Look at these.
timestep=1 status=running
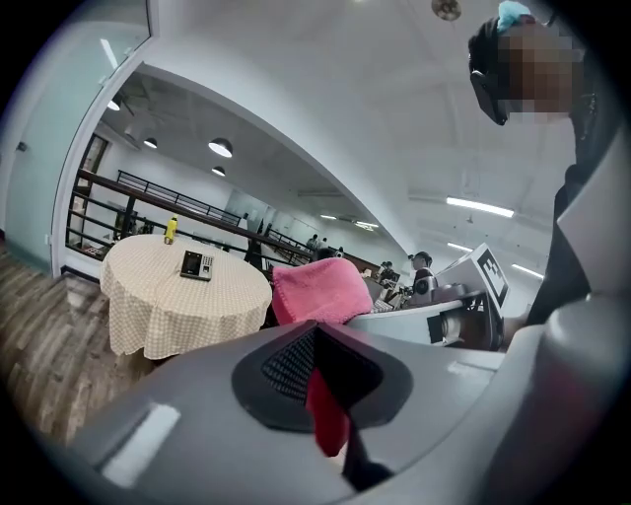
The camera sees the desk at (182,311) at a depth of 0.44 meters.
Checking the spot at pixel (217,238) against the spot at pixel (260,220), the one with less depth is the spot at pixel (217,238).
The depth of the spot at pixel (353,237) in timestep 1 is 8.14 meters.
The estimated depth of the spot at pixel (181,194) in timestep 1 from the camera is 5.38 meters.
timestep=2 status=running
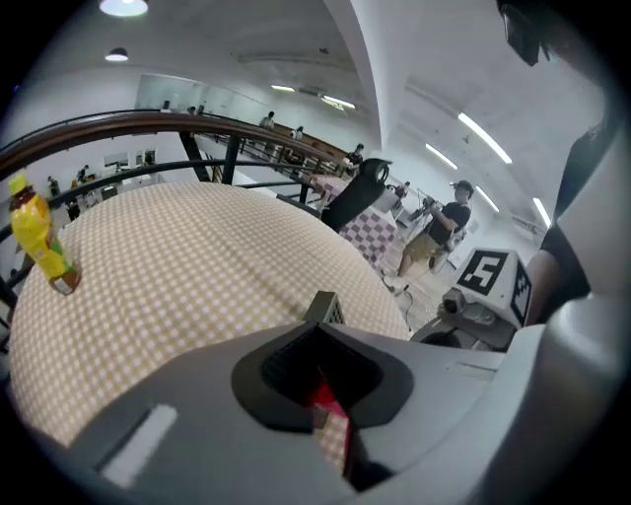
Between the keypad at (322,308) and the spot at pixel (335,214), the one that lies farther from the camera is the spot at pixel (335,214).
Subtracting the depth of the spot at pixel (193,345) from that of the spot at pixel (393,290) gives 2.27 meters.
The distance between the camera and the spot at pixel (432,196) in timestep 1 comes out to 3.80 meters.
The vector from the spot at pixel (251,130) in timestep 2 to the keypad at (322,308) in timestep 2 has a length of 1.09 meters.
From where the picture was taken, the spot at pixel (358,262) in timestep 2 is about 0.55 meters away.
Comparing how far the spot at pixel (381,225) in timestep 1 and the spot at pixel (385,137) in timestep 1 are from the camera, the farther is the spot at pixel (381,225) in timestep 1.
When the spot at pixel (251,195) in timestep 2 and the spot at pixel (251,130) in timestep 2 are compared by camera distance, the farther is the spot at pixel (251,130) in timestep 2.
